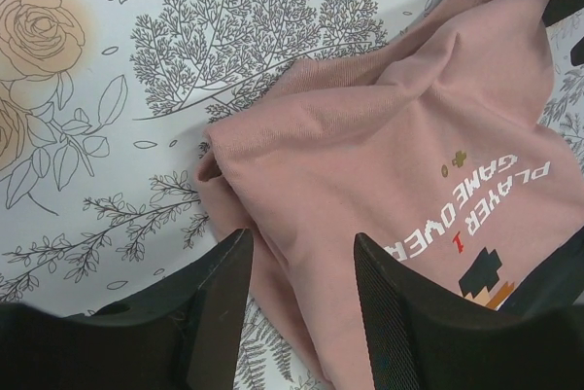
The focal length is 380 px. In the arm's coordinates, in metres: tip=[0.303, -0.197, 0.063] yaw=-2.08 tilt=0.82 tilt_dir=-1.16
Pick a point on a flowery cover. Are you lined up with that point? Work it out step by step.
Flowery cover: at (128, 53)
Going straight down, the gripper lands at: (271, 222)
Error right in the picture ≈ -0.048 m
Error up in the picture ≈ 0.069 m
Picture right, in the arm's axes = (cos(yaw), sin(yaw)) = (cos(-2.08), sin(-2.08)) = (-0.487, -0.873)
Picture up, in the arm's axes = (-sin(yaw), cos(yaw)) = (0.873, -0.487)
Move = error right · picture right + error up · picture up = -0.048 · (-0.487, -0.873) + 0.069 · (0.873, -0.487) = (0.084, 0.008) m
Target = tip + move = (0.303, -0.197) + (0.084, 0.008) = (0.387, -0.189) m
Length of the move = √(0.084² + 0.008²) = 0.084 m
Lined up (within 0.02 m)? 0.084 ≥ 0.02, so no
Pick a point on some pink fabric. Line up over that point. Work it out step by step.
Pink fabric: at (411, 143)
Going straight down, the gripper lands at: (271, 222)
Error right in the picture ≈ 0.083 m
Error up in the picture ≈ 0.029 m
Picture right, in the arm's axes = (cos(yaw), sin(yaw)) = (cos(-2.08), sin(-2.08)) = (-0.487, -0.873)
Picture up, in the arm's axes = (-sin(yaw), cos(yaw)) = (0.873, -0.487)
Move = error right · picture right + error up · picture up = 0.083 · (-0.487, -0.873) + 0.029 · (0.873, -0.487) = (-0.015, -0.087) m
Target = tip + move = (0.303, -0.197) + (-0.015, -0.087) = (0.288, -0.284) m
Length of the move = √((-0.015)² + (-0.087)²) = 0.088 m
Already lined up (within 0.02 m)? 0.088 ≥ 0.02, so no
